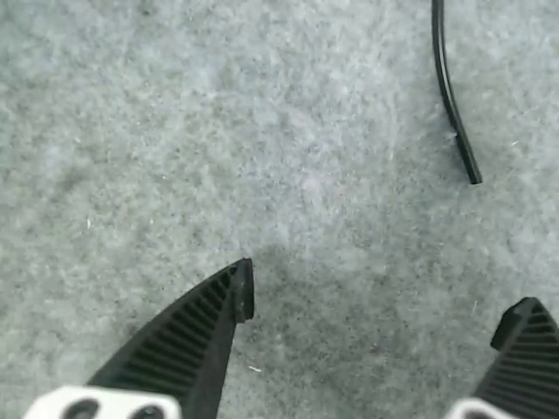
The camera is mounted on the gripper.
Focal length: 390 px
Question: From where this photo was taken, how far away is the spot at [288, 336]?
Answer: 13 cm

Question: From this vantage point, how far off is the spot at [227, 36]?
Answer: 13 cm

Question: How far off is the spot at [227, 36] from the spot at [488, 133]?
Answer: 10 cm

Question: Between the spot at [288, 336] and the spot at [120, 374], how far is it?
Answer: 6 cm

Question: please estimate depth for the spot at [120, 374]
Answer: 8 cm

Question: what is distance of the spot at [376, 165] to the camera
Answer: 14 cm

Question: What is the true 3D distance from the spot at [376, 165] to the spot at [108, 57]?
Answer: 9 cm

